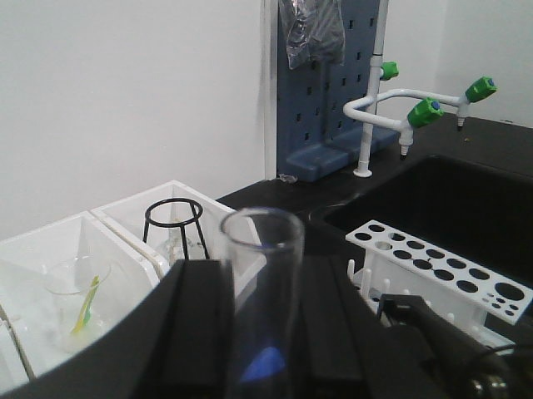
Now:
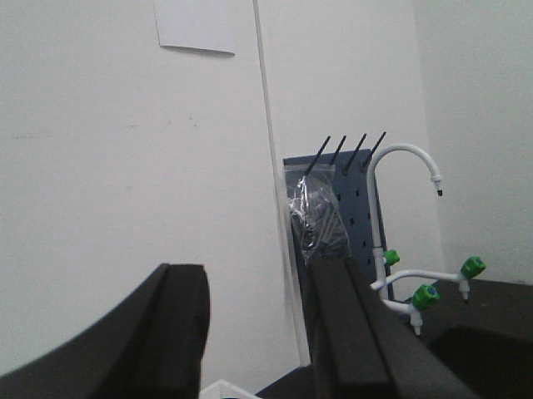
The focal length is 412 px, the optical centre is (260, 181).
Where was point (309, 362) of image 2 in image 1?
[274, 176]
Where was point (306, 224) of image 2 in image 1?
[297, 11]
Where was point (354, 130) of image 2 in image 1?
out of view
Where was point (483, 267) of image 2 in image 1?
[494, 89]
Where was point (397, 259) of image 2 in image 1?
[395, 74]
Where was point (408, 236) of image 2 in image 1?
[405, 58]
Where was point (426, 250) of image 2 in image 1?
[419, 78]
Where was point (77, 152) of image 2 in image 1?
out of view
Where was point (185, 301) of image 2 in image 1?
on the gripper
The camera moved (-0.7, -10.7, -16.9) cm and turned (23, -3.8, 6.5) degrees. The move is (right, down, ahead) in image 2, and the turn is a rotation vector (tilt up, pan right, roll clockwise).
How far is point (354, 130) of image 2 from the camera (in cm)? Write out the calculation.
Same point in image 1: out of view, so can't triangulate
Estimated depth ≈ 132.1 cm
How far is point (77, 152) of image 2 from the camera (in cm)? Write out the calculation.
Same point in image 1: out of view, so can't triangulate
Estimated depth ≈ 75.0 cm
